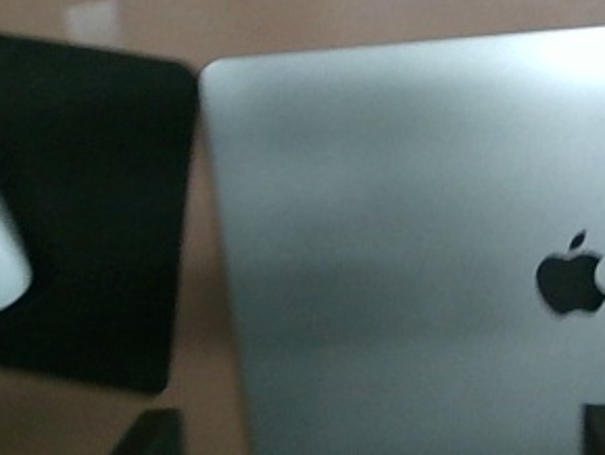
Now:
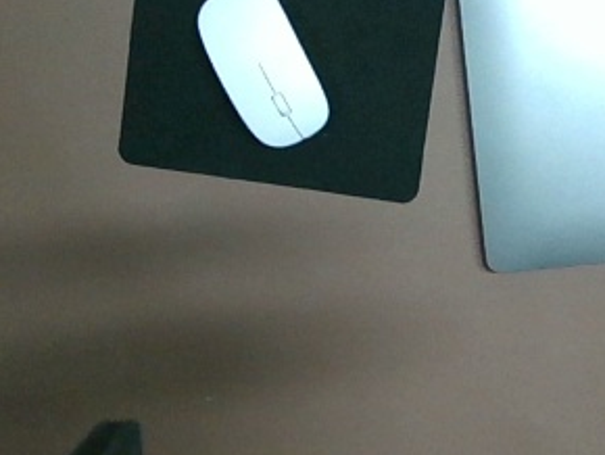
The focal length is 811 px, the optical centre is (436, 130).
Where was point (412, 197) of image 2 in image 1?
[157, 389]
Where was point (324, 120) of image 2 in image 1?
[23, 286]
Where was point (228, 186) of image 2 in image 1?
out of view
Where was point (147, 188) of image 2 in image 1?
out of view
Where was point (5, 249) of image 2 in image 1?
out of view
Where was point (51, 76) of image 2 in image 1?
out of view
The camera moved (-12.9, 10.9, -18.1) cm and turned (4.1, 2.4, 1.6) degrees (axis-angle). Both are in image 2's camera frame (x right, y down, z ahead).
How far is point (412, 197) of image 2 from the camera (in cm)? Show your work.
In image 1: (157, 389)
Lens distortion: small
Corrected for the turn = (157, 389) rotated by (-4.1, -2.4, -1.6) degrees = (119, 468)
Disparity in x = 119 − 412 = -293 px
Pixels from centre = 119 − 436 = -317 px
Depth = (focal length × move right − pixels from centre × move ahead) ÷ disparity = (811 × (-12.9) − (-317) × (-18.1)) ÷ (-293) = (-10461.9 − 5737.7) ÷ (-293) = -16199.6 ÷ (-293) = 55.3 cm
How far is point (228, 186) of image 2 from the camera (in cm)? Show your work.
In image 1: out of view, so can't triangulate
Depth ≈ 55.0 cm
